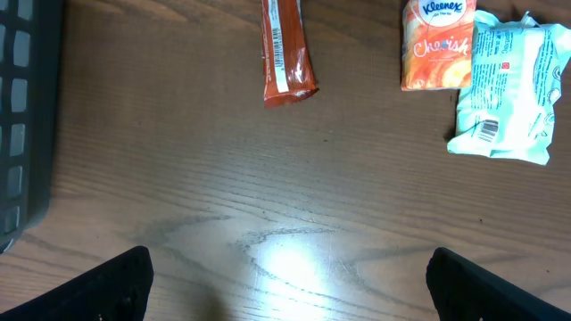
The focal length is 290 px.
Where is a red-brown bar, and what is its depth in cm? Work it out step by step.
Pixel: (285, 49)
Opposite edges: (263, 53), (308, 52)
Apparent size = sqrt((308 - 263)^2 + (53 - 52)^2) = 45 px
Real size ≈ 3.9 cm
Distance from the camera = focal length * real size / apparent size = 290 * 3.9 / 45 = 25.1 cm
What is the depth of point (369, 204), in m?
0.292
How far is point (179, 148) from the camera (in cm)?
28.8
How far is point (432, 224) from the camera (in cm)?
29.4
